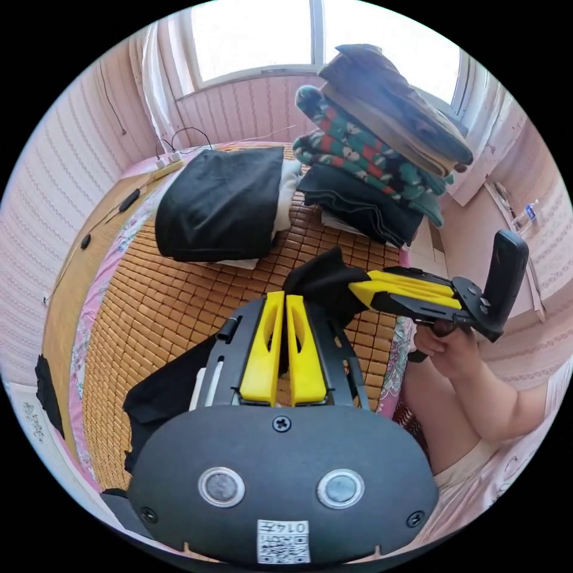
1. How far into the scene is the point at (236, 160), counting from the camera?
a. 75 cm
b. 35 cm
b
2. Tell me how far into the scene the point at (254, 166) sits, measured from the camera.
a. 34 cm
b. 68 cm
a
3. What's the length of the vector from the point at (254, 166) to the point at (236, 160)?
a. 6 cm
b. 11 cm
a
